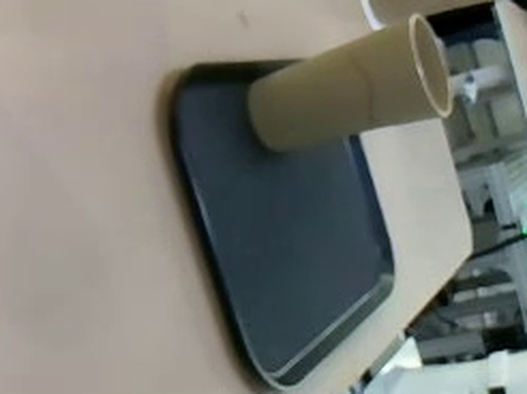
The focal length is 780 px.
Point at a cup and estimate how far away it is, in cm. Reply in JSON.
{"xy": [384, 78], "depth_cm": 59.4}
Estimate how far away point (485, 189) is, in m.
2.780
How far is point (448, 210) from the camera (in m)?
1.161
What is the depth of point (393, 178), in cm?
95.9
